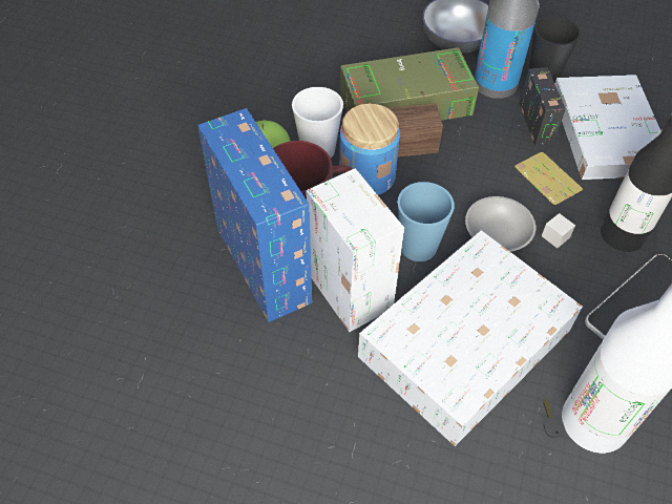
<question>The key located at column 552, row 423 is how far from the box located at column 258, row 212?</question>
<answer>40.8 cm</answer>
<question>Guess how far the key located at column 552, row 423 is from the lens.</question>
<answer>85.3 cm</answer>
<question>How far is the box located at column 258, row 212 from me, looking through this camera?</question>
<answer>77.9 cm</answer>
<question>nearer the camera? pixel column 424, row 123 or pixel column 332, row 188</question>
<answer>pixel column 332, row 188</answer>
<question>what is the distance from camera to pixel column 357, row 107 minus the distance to pixel column 569, row 399</question>
<answer>15.9 cm</answer>
<question>So how far is pixel column 424, row 123 from pixel column 417, row 158?</question>
<answer>5.8 cm</answer>
<question>How far does pixel column 417, row 158 lie from the point of view of this shot?</question>
<answer>109.3 cm</answer>
